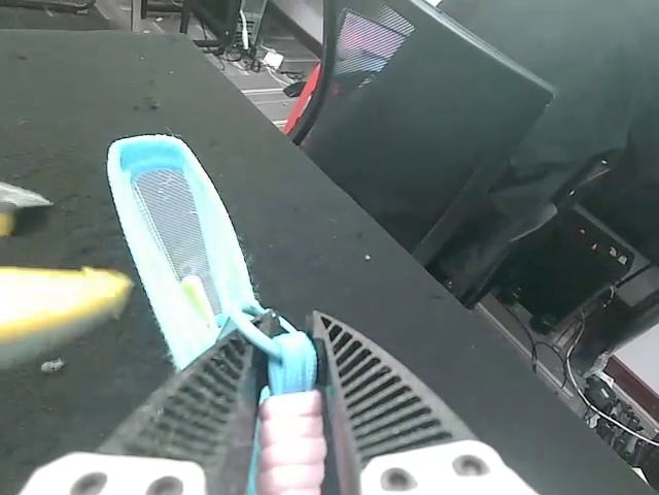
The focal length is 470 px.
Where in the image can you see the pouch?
[170, 221]

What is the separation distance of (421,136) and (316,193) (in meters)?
0.30

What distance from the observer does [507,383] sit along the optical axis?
1.424 ft

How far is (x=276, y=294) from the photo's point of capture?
408 millimetres

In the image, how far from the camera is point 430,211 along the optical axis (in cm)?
79.3

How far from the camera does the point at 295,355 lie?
118 millimetres

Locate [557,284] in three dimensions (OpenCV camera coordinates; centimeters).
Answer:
(77.0, 13.6, 154.1)

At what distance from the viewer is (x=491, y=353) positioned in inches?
17.83

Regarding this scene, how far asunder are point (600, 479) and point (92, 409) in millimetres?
407

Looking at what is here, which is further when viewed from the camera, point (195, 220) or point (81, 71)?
point (81, 71)

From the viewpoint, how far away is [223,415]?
9.3 centimetres

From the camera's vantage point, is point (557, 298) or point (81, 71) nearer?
point (81, 71)

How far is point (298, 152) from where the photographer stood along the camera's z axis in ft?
1.86

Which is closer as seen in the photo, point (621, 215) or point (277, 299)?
point (277, 299)

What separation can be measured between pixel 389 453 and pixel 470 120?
26.51 inches

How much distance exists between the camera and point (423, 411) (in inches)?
3.65

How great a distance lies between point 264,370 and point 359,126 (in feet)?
2.41

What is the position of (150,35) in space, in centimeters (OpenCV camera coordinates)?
(-23.4, -28.0, 63.6)
